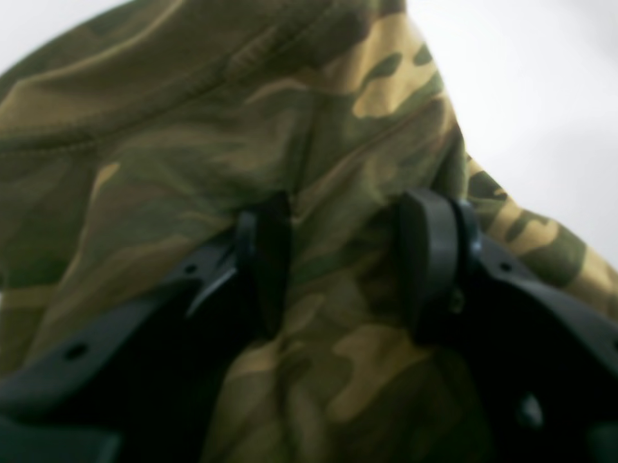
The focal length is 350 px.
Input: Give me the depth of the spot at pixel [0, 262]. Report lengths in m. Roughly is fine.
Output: 0.13
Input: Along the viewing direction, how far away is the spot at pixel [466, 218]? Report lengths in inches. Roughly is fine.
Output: 3
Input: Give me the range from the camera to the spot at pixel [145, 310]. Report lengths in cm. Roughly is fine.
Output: 7
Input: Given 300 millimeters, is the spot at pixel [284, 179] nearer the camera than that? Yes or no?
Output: yes
